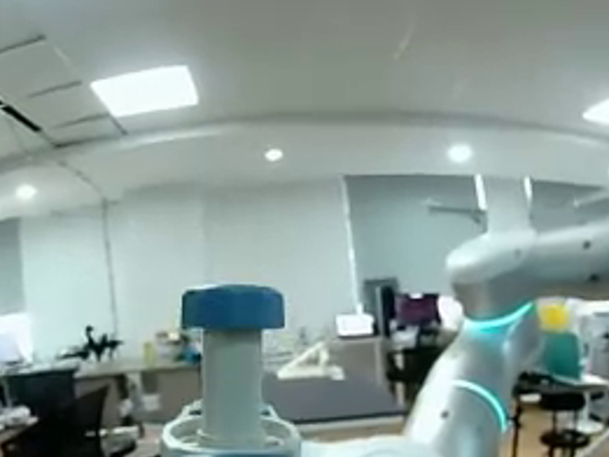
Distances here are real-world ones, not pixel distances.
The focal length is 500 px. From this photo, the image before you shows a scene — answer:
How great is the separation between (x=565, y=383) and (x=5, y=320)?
549.9cm

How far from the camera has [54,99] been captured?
9.369ft

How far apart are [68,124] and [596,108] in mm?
4085

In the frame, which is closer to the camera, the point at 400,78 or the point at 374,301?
the point at 400,78

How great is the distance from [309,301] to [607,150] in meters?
3.618

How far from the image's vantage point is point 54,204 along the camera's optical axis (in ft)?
16.324

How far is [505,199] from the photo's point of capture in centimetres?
585.4

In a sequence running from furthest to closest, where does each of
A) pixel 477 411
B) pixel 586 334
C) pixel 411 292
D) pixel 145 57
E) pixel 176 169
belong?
pixel 411 292 > pixel 176 169 > pixel 586 334 > pixel 145 57 > pixel 477 411

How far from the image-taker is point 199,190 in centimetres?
531.9

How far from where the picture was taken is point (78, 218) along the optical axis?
5.176 m

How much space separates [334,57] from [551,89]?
5.496 ft

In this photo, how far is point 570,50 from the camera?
2.700 meters

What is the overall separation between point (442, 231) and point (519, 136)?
1.800 meters

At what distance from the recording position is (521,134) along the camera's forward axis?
4120 millimetres

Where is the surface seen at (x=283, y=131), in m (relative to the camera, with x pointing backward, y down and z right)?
(-4.011, -0.798, -0.148)

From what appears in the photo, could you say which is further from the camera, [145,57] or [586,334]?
[586,334]

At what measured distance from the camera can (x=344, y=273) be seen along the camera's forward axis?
538.2 cm

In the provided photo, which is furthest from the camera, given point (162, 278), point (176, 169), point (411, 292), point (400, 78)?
point (411, 292)

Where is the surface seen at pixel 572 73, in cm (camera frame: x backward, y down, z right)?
(-301.4, -122.0, 186.1)

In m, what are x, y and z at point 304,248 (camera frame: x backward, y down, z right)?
(-5.370, 0.214, 0.001)

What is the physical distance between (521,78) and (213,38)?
2.079 m

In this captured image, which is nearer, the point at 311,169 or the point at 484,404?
the point at 484,404

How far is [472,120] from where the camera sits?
4053 millimetres
